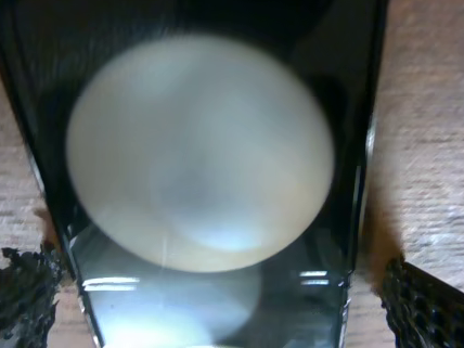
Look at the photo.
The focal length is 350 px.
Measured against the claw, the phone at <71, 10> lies left.
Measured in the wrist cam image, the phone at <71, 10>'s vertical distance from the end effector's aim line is 2.7 in up.
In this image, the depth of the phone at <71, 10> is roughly 2.6 in.
